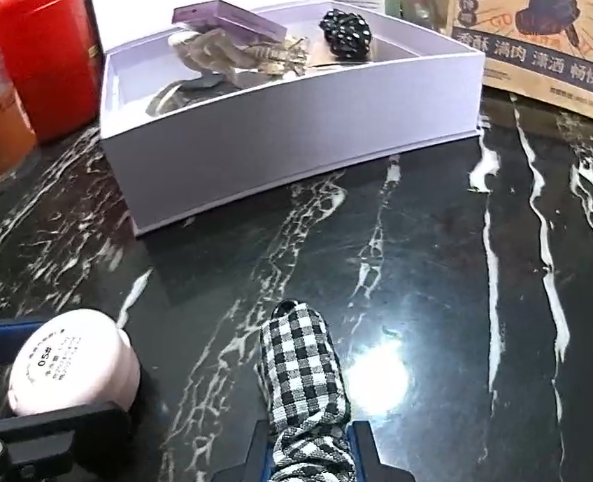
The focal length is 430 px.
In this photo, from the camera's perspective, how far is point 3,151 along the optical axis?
0.290m

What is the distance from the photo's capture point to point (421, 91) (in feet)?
0.764

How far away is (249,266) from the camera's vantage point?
0.633 feet

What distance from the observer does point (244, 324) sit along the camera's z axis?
0.168 metres

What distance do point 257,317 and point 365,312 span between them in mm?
43

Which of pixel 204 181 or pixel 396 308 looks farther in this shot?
pixel 204 181

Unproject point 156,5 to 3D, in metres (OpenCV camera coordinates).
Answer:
(-0.132, -0.230, 0.353)

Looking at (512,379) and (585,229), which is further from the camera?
(585,229)

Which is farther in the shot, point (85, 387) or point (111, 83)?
point (111, 83)

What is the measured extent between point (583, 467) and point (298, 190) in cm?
18.8

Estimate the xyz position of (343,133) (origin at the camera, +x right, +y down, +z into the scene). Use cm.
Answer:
(2.5, -5.9, 23.2)

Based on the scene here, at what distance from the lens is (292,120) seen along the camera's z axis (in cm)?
21.7

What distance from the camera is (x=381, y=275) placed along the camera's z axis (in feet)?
0.589

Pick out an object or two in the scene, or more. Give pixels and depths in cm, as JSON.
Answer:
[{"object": "checked scrunchie", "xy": [305, 437], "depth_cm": 9.5}]

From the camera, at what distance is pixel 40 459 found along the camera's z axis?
9.1cm

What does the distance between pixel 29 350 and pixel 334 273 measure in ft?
0.417

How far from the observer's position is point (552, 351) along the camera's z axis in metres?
0.141

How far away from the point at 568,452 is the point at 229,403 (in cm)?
12.0
